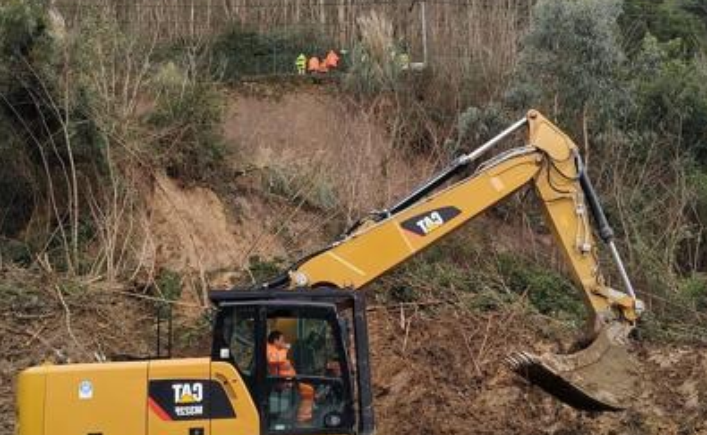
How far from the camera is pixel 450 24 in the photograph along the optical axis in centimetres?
2902

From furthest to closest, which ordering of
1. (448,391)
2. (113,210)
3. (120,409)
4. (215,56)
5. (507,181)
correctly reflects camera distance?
(215,56), (113,210), (448,391), (507,181), (120,409)

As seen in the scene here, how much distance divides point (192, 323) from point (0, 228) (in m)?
4.93

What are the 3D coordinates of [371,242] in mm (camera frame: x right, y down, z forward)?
(202, 284, 11565)

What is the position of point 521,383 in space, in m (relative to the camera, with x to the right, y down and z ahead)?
(2.54, 2.51, 15.41)

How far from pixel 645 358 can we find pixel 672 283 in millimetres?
5166

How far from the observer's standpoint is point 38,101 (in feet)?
62.3

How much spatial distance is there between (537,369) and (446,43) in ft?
58.1

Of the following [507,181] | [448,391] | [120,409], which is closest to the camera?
[120,409]

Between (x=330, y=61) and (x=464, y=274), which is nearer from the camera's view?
(x=464, y=274)

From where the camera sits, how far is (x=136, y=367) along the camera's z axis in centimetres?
1027

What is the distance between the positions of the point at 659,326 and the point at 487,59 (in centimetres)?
1116

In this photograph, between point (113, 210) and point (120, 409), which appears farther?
point (113, 210)

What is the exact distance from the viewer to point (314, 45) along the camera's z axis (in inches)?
1206

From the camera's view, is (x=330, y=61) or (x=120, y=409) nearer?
(x=120, y=409)

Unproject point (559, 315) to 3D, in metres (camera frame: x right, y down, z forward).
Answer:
(3.80, 1.82, 18.94)

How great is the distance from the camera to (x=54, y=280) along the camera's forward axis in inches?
690

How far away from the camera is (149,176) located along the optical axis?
20382mm

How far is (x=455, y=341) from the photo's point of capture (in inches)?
667

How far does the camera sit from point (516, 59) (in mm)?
26833

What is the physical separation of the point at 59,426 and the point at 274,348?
2.29m

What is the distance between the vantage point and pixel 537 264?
21389 millimetres

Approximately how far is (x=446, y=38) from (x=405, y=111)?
10.5ft
